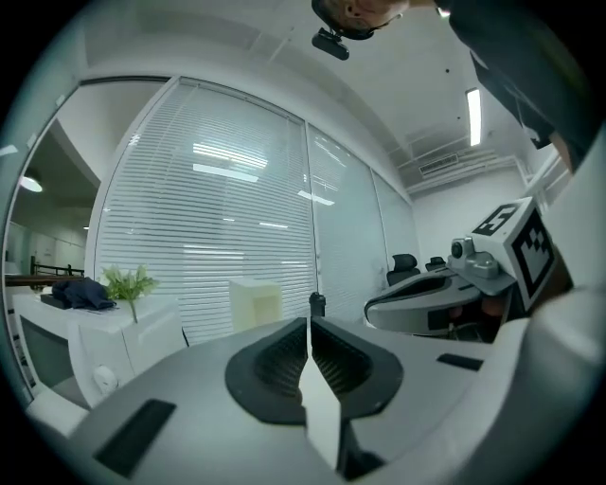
point 222,137 depth (millimetres):
634
point 180,275 range from camera (millimetres):
455
far object point 263,215 vs point 390,247:
point 390,247
Euclidean point 286,187–point 180,275 (millimetres):
728
viewer distance to point 436,259 (millimetres):
2535
closer: point 286,187 or point 318,355:
point 318,355
Euclidean point 390,247–point 318,355 (millimetres):
1951
